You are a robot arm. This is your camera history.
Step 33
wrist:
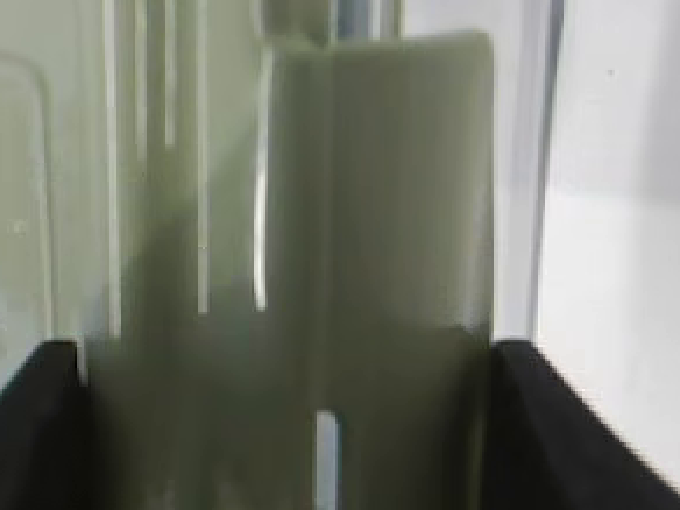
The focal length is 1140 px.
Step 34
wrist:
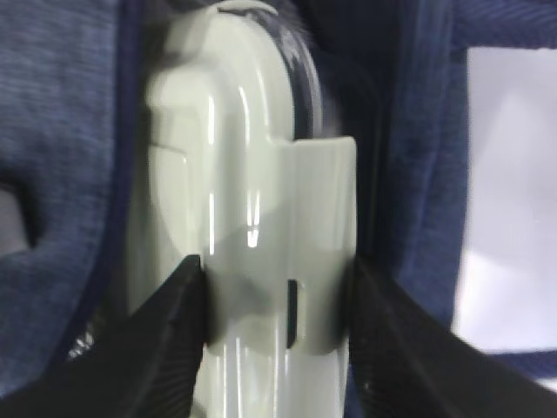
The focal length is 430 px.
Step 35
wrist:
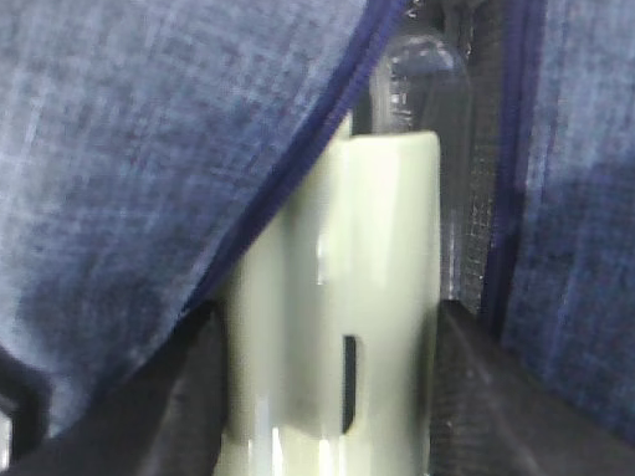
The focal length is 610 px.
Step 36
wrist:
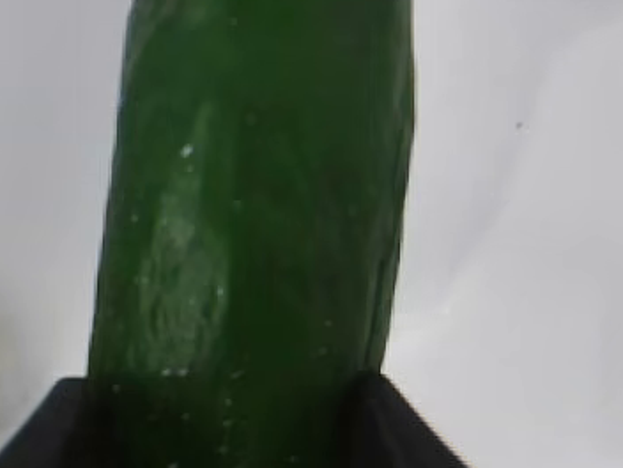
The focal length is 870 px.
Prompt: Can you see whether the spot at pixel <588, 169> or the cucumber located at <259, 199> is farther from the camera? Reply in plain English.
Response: For the spot at pixel <588, 169> versus the cucumber located at <259, 199>, the deeper object is the spot at pixel <588, 169>.

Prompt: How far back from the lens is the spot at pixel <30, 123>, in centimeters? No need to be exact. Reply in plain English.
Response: The z-distance from the camera to the spot at pixel <30, 123> is 24 centimetres.

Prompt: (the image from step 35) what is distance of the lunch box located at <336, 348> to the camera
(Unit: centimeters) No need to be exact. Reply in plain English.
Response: Measured from the camera, the lunch box located at <336, 348> is 10 centimetres away.

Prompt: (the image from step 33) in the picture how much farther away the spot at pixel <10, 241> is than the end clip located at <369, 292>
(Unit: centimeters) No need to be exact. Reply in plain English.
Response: Relative to the camera, the spot at pixel <10, 241> is deeper than the end clip located at <369, 292> by 3 centimetres.

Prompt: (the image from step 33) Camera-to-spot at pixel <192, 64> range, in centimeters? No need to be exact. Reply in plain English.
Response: The camera depth at the spot at pixel <192, 64> is 9 centimetres.

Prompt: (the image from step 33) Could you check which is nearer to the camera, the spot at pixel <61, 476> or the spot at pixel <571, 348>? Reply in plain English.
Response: Out of the spot at pixel <61, 476> and the spot at pixel <571, 348>, closest to the camera is the spot at pixel <61, 476>.

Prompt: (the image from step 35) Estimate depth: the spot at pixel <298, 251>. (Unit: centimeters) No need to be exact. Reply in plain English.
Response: The camera sees the spot at pixel <298, 251> at a depth of 10 centimetres.

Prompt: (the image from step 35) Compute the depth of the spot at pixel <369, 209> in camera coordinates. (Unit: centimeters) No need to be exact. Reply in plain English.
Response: The spot at pixel <369, 209> lies at roughly 10 centimetres from the camera.

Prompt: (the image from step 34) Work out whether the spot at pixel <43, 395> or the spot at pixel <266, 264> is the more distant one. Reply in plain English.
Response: Comparing the spot at pixel <43, 395> with the spot at pixel <266, 264>, the object at greater depth is the spot at pixel <266, 264>.

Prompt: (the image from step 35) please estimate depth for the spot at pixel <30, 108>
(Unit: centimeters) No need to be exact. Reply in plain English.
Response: The camera sees the spot at pixel <30, 108> at a depth of 9 centimetres.

